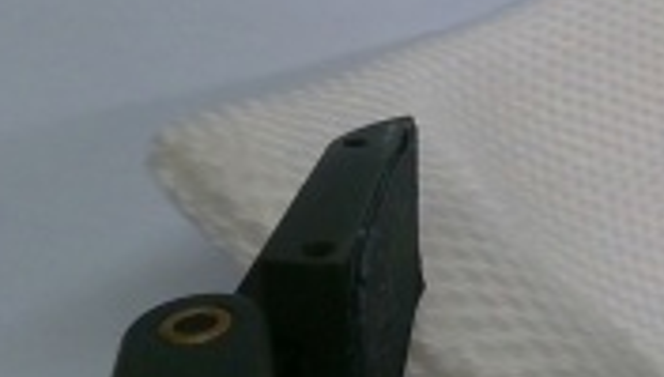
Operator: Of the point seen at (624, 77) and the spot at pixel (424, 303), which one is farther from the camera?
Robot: The point seen at (624, 77)
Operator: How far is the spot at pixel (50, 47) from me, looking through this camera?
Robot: About 0.190 metres
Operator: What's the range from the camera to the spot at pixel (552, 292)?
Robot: About 0.147 metres
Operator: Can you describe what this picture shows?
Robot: A dark gripper part with small holes and a brass-coloured ring reaches in from the bottom, in front of a whitish textured cloth on a pale surface.
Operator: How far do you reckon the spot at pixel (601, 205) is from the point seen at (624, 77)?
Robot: About 0.036 metres
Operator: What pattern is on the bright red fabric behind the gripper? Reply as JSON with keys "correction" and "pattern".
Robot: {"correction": "the fabric is whitish, not bright red", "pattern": "small waffle-like texture"}
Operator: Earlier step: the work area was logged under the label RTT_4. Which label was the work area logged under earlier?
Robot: RTT_4
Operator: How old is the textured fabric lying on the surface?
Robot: Can't tell from the photo.
